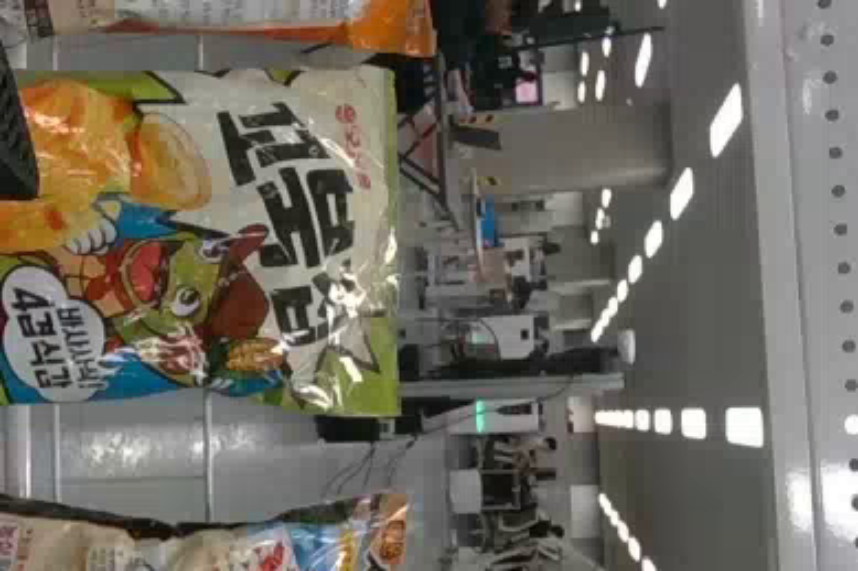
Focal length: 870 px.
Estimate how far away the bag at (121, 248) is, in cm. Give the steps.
Actual size ≈ 12.7 cm
Endpoints: (116, 75), (126, 394)
Size in the image = √((126 − 116)² + (394 − 75)²) = 319 px
Depth = focal length × actual size / size in the image = 870 × 12.7 / 319 = 34.6 cm
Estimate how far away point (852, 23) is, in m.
0.359
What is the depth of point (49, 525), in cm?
31.6
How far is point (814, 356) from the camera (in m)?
0.355
